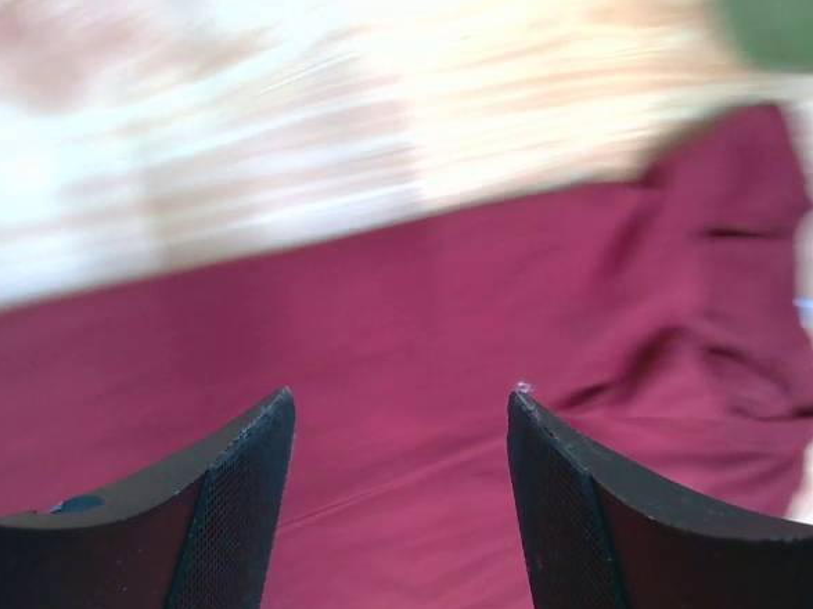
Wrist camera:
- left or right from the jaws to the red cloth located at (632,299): Right
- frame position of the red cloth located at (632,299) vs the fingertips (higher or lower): Higher
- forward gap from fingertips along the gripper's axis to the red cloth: 5.0 inches
